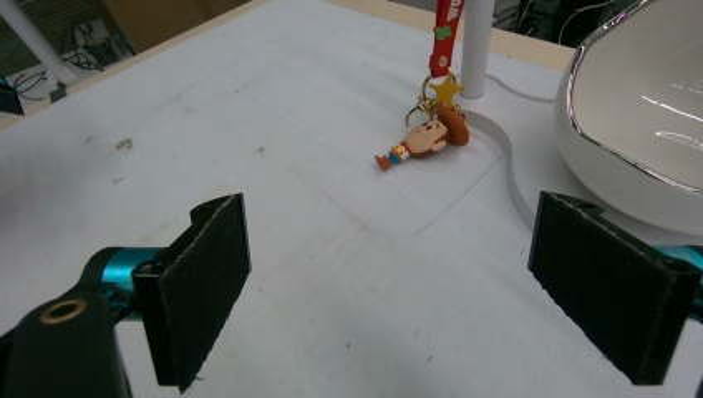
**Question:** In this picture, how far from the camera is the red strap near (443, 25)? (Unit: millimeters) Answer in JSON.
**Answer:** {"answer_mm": 245}

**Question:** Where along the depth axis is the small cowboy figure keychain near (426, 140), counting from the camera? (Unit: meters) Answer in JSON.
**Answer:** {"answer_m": 0.269}

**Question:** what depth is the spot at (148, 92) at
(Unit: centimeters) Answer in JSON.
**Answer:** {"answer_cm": 42.7}

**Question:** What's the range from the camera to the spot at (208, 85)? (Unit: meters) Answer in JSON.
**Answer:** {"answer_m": 0.414}

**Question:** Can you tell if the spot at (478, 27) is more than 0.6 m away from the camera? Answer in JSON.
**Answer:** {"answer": false}

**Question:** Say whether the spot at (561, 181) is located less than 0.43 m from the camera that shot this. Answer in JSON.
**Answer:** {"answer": true}

